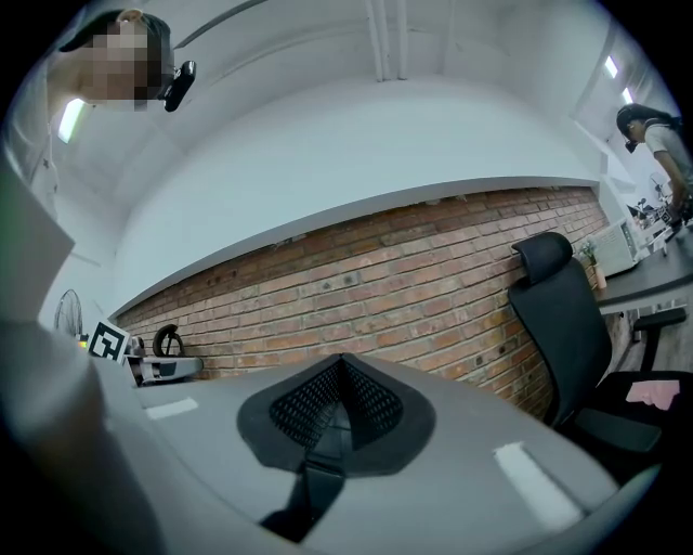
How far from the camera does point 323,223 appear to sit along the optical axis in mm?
608

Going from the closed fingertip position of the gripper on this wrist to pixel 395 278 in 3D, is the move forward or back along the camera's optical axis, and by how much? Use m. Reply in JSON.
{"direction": "forward", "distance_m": 0.467}

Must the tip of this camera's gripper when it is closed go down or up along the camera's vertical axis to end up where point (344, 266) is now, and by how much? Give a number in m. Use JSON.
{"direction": "up", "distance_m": 0.084}

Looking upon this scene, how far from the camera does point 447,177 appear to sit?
19.60 inches

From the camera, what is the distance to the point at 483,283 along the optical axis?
510 mm

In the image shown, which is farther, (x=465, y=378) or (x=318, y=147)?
(x=318, y=147)

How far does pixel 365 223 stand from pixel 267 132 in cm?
93.8

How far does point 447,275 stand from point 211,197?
120.7 centimetres

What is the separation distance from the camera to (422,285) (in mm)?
550

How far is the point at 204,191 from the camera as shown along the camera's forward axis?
0.74 m

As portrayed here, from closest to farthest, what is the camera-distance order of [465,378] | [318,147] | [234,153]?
1. [465,378]
2. [318,147]
3. [234,153]

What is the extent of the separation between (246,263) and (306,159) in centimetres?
55.4

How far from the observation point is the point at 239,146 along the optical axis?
2.684 ft

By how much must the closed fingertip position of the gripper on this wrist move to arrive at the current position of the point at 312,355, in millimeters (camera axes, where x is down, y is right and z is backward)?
(236, -114, -436)

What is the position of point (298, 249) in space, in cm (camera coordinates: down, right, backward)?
(-10.3, -20.3, -66.9)

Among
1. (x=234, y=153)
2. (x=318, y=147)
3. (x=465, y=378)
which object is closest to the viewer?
(x=465, y=378)

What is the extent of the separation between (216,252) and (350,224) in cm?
58.5

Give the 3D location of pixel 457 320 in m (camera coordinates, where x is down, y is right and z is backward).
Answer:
(0.162, 0.389, -0.495)

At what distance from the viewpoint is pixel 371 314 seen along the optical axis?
1.811 feet

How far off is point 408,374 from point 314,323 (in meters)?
0.54

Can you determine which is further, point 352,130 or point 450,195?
point 352,130

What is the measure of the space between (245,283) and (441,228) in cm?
87.7

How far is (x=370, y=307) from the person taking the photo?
560 millimetres

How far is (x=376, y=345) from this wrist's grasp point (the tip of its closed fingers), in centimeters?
46.7

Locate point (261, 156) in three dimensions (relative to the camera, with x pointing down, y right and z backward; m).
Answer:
(-0.641, -0.463, -0.718)

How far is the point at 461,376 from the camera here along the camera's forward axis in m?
0.44
